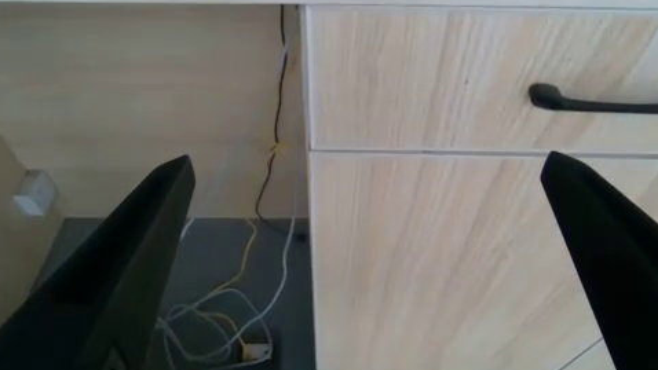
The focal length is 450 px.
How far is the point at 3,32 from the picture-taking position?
0.840 meters

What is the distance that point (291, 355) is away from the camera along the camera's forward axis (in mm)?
1080

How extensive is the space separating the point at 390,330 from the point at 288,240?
558 mm

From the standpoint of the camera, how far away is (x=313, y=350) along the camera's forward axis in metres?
1.091

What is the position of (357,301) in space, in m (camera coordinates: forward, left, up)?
(0.647, -0.041, -0.166)

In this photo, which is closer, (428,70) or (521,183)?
(428,70)

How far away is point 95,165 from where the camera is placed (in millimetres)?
1129

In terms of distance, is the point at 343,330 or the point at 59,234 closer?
the point at 343,330

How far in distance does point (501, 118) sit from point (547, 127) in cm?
4.3

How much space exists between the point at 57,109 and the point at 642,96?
105.2 cm

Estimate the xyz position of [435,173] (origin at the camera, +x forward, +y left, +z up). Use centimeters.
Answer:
(42.9, -10.1, 1.1)

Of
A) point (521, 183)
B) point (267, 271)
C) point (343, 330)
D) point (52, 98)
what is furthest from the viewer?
point (267, 271)

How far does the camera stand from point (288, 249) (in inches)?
48.01

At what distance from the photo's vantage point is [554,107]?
33.8 centimetres

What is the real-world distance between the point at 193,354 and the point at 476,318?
70.1cm

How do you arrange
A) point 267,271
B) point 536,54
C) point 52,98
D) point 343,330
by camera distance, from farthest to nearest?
point 267,271 > point 52,98 > point 343,330 > point 536,54

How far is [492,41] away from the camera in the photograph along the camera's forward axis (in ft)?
0.993

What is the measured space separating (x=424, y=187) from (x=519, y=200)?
0.341ft

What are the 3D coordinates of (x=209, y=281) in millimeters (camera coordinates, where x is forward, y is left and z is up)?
(1172, 304, -247)

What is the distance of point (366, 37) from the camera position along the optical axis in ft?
0.978

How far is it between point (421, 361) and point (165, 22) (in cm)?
76.5

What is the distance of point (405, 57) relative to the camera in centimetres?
31.2
